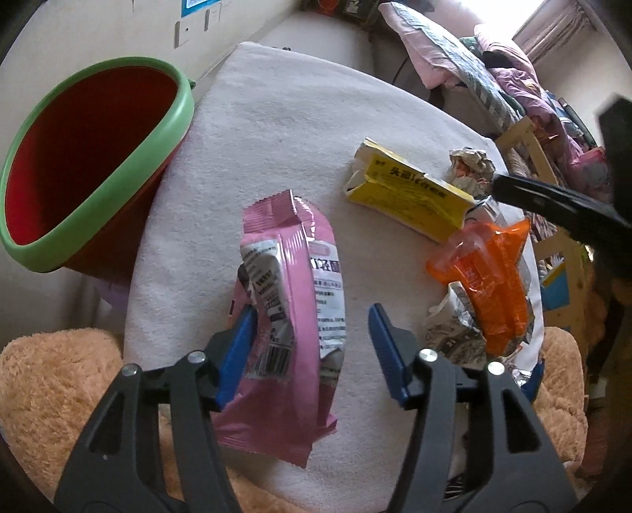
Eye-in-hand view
Work out how far the white cloth-covered table at (277, 130) is from the camera's viewpoint. Report lengths in metres. Number only.
0.204

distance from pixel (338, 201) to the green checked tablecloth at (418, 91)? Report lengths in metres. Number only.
Not in this picture

Pixel (333, 169) or pixel (508, 147), which one's closer?
pixel (333, 169)

Locate the orange wrapper with one point.
(490, 268)

how far away is the pink snack wrapper at (292, 312) from pixel (164, 191)
Report lengths in metres. Number only.
0.134

Point to the yellow box.
(411, 197)

